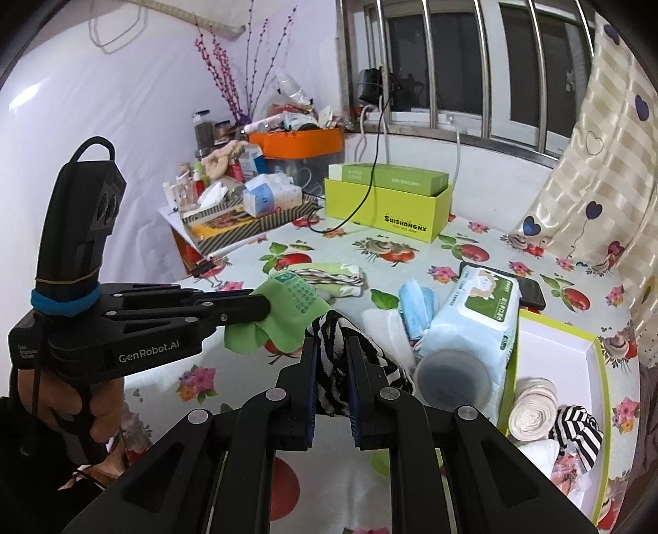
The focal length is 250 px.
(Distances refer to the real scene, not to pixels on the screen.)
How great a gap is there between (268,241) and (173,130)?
846 millimetres

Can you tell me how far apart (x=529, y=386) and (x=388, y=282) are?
0.844 feet

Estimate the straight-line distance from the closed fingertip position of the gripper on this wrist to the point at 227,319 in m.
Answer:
0.07

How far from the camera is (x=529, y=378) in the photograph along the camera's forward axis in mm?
209

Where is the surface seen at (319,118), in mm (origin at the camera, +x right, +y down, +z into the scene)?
(-28, -503, 674)

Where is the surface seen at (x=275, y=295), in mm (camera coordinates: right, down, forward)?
(-39, 11, 183)

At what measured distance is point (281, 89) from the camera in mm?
610

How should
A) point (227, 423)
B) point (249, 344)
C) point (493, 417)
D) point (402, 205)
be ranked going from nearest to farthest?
point (227, 423) < point (249, 344) < point (493, 417) < point (402, 205)

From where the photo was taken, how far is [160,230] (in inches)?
38.24

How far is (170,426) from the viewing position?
0.20 meters

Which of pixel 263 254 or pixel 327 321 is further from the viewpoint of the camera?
pixel 263 254

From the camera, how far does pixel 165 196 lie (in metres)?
0.93

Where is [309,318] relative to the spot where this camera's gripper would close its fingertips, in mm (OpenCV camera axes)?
(-14, -10, 44)

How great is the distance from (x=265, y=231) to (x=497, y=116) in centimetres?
65.9

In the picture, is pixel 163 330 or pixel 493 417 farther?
pixel 493 417

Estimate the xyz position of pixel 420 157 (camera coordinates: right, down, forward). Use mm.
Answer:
(240, -319, 574)

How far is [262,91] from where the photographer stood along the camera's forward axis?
693 millimetres

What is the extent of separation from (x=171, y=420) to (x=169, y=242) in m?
1.06

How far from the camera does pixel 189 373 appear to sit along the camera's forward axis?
258mm

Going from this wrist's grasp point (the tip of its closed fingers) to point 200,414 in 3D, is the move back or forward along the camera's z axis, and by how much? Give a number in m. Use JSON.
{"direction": "back", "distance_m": 0.063}

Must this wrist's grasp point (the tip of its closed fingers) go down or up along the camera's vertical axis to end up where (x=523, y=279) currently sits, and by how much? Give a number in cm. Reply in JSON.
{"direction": "up", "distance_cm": 3.7}

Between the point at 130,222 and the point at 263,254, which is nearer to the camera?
the point at 263,254

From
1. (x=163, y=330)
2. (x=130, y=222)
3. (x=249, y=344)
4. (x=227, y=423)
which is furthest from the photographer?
(x=130, y=222)

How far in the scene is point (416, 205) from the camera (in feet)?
1.49

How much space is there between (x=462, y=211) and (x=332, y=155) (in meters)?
0.42

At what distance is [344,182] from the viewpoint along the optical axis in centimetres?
53.2

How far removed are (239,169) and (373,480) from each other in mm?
907
